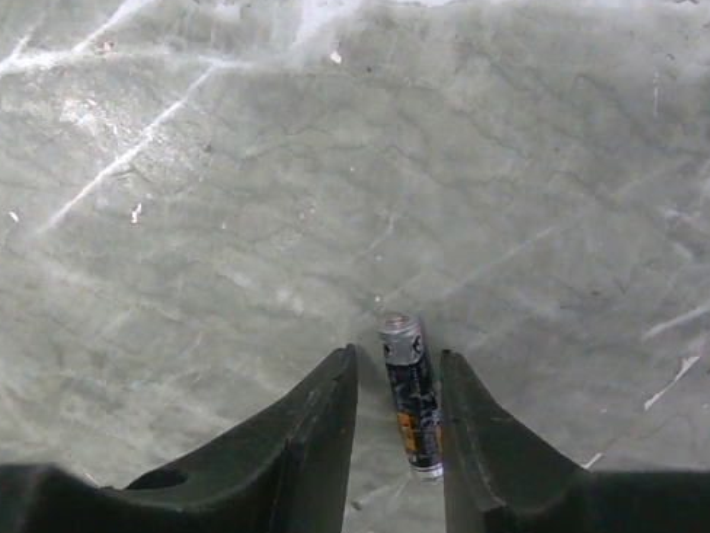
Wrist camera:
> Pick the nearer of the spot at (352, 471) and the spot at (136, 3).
spot at (136, 3)
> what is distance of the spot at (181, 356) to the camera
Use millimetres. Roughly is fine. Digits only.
161
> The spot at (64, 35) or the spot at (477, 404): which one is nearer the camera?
spot at (477, 404)
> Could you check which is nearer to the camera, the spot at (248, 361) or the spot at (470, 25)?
spot at (470, 25)
